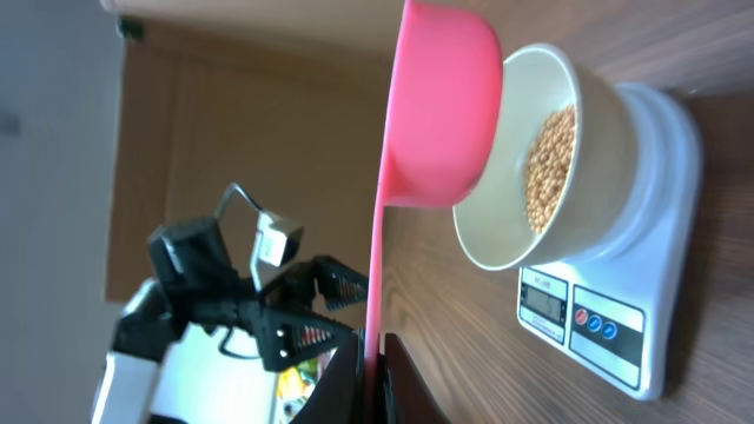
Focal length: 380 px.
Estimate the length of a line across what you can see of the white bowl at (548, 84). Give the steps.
Physical size ≈ 12.9 cm
Edge pixels: (518, 266), (586, 69)
Size in the image = √((586 − 518)² + (266 − 69)²) = 208 px
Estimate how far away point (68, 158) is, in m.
2.467
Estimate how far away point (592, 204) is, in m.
0.227
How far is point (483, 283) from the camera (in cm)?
49.7
